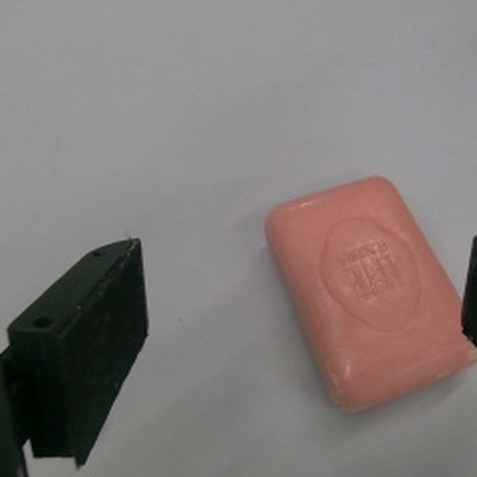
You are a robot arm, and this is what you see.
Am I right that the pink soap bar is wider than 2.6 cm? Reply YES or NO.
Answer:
YES.
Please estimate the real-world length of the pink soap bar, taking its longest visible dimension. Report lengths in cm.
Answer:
7.5 cm.
